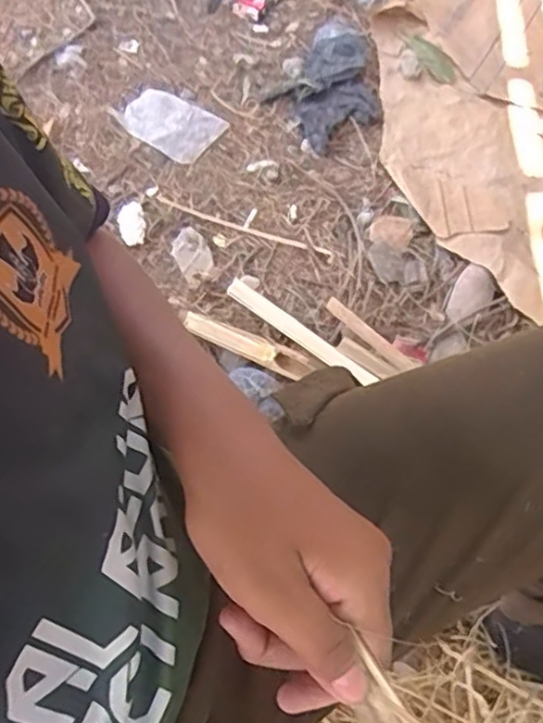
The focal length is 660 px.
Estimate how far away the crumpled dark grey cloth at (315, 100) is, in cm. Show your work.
Endpoints: (367, 46), (296, 118)
Physical size: about 17.6 cm
Size in the image = sqrt((367 - 296)^2 + (118 - 46)^2) = 101 px
Depth = focal length * physical size / size in the image = 660 * 17.6 / 101 = 115.0 cm
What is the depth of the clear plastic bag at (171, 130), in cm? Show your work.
Endpoints: (112, 111), (228, 126)
Physical size: about 19.5 cm
Size in the image = sqrt((228 - 112)^2 + (126 - 111)^2) = 117 px
Depth = focal length * physical size / size in the image = 660 * 19.5 / 117 = 110.0 cm
